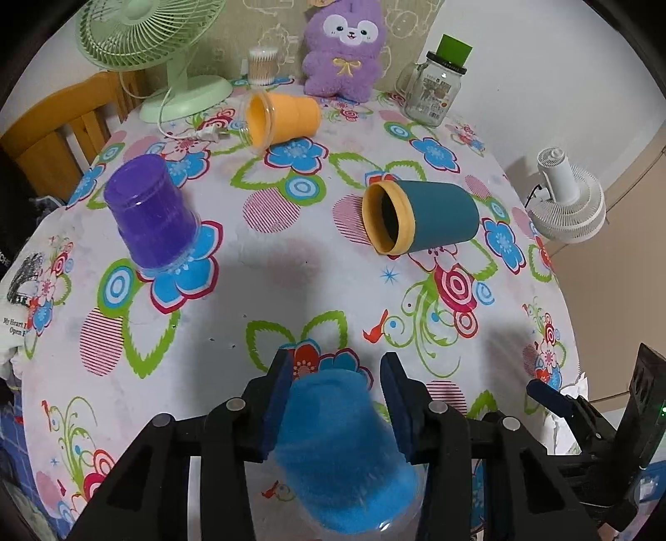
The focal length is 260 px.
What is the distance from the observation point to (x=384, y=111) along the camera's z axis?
367 mm

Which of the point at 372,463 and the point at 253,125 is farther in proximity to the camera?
the point at 253,125

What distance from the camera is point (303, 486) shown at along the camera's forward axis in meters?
0.09

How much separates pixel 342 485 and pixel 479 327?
7.73 inches

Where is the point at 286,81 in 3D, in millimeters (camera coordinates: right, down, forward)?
(-96, -403, 366)

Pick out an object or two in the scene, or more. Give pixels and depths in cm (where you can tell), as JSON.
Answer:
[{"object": "cotton-swab jar", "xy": [262, 65]}, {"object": "blue cup", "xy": [341, 450], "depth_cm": 9.7}, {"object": "orange cup", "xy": [283, 119], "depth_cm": 22.2}, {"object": "purple cup", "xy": [152, 217], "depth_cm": 14.0}, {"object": "green lid", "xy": [454, 50]}, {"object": "green desk fan", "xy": [150, 46]}]

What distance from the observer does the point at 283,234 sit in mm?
218

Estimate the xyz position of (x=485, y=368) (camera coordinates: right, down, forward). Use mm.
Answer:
(142, 74, 203)

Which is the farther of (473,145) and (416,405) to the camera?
(473,145)

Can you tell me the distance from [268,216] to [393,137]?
0.802ft

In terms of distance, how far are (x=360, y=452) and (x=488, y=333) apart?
0.19 meters

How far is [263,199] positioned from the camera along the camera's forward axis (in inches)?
9.04

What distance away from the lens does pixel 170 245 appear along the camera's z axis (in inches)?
6.65

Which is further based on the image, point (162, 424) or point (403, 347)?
point (403, 347)

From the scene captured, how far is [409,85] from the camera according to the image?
35.4 centimetres

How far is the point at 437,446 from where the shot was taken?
0.06m

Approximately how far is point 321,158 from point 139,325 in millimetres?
256

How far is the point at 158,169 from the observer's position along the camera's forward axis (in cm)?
13.0
